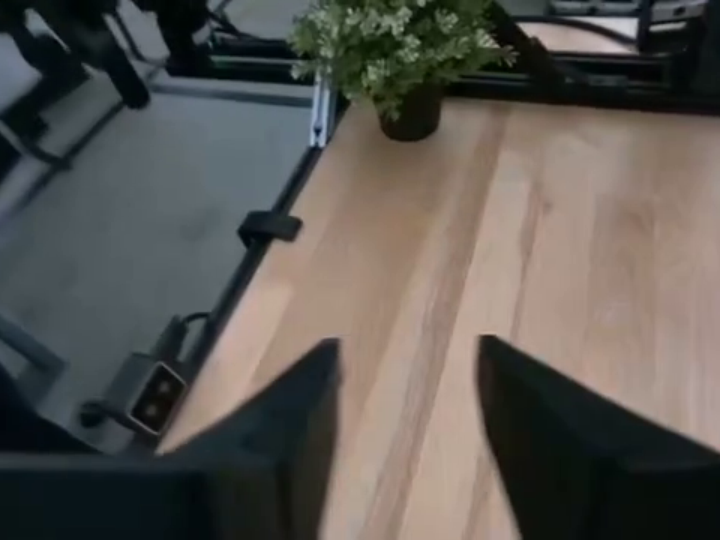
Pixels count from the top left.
Prompt: Please report the distance between the lens and the spot at pixel (107, 287). Answer in a sentence.
Response: Looking through the camera, the spot at pixel (107, 287) is about 1655 millimetres away.

Prompt: Depth estimate for the spot at pixel (576, 285), please. Answer in a sentence.
Response: From where the picture was taken, the spot at pixel (576, 285) is about 389 millimetres away.

Prompt: So which is further, the spot at pixel (78, 129) or the spot at pixel (335, 315)? Answer in a sentence.
Response: Comparing the spot at pixel (78, 129) with the spot at pixel (335, 315), the object at greater depth is the spot at pixel (78, 129).

Prompt: Let me know the depth of the spot at pixel (245, 288). Tell me briefly.
Response: The depth of the spot at pixel (245, 288) is 437 millimetres.

Prompt: What depth does the camera see the spot at pixel (369, 327) at? Answer in a sentence.
Response: The spot at pixel (369, 327) appears at a camera distance of 394 millimetres.

